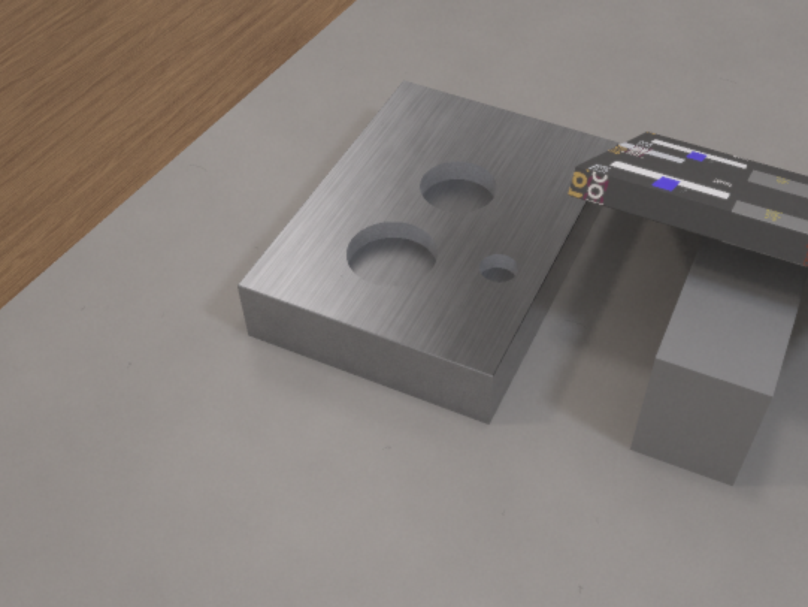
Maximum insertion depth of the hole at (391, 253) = 1 cm
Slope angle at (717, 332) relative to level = 0 degrees
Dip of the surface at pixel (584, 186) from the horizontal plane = 59 degrees
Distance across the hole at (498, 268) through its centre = 2 cm
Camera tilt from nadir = 42 degrees
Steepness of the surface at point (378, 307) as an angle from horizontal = 0 degrees
